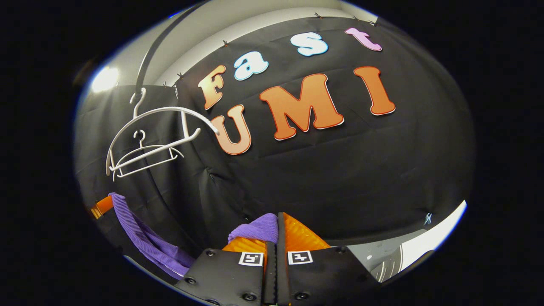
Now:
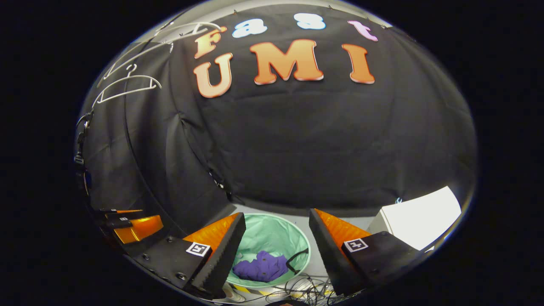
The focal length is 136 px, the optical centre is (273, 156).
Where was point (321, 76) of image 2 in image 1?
[342, 120]
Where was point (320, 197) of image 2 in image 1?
[355, 231]
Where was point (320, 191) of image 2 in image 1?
[355, 227]
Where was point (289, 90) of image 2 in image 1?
[312, 142]
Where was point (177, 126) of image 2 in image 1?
[207, 180]
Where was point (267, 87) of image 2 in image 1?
[289, 143]
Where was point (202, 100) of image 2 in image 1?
[227, 156]
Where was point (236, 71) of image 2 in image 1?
[252, 126]
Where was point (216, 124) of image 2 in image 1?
[247, 178]
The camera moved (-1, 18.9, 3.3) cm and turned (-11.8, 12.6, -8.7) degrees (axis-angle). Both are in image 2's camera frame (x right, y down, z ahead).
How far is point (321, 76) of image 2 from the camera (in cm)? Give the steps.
In image 1: (342, 120)
Lens distortion: too large to triangulate
Depth ≈ 56.1 cm
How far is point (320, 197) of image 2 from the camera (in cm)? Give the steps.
In image 1: (355, 231)
Lens distortion: too large to triangulate
Depth ≈ 91.1 cm
